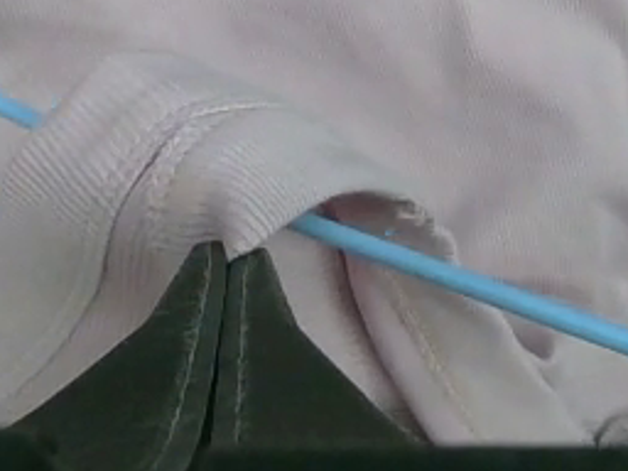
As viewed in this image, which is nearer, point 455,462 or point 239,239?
point 455,462

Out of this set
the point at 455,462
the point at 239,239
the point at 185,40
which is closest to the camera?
the point at 455,462

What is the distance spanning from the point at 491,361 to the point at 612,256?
0.08m

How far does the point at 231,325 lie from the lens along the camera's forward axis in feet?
0.36

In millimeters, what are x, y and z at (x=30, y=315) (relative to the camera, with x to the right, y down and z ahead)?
(-54, 15, 182)

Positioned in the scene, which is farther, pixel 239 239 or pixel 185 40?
pixel 185 40

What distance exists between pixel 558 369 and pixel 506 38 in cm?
9.9

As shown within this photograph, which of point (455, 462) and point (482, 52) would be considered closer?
point (455, 462)

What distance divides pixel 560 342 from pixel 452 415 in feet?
0.16

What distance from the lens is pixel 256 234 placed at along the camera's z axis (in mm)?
147

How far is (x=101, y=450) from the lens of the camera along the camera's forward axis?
74 mm

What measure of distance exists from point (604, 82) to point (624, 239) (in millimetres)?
50

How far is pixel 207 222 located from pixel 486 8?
16.6cm

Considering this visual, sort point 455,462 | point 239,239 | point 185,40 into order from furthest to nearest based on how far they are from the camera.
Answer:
point 185,40 → point 239,239 → point 455,462

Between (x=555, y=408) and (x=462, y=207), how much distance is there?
65 millimetres

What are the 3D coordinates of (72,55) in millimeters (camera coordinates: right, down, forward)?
(-67, -50, 261)

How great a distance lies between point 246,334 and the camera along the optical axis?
0.11m

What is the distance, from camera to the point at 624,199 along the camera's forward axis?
0.980ft

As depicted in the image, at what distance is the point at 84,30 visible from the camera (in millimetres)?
263

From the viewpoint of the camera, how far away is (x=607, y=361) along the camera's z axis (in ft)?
0.95

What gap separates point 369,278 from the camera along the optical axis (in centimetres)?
24.0

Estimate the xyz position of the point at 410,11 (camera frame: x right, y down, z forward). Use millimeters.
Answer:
(29, -68, 286)

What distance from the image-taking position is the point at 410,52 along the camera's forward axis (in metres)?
0.29
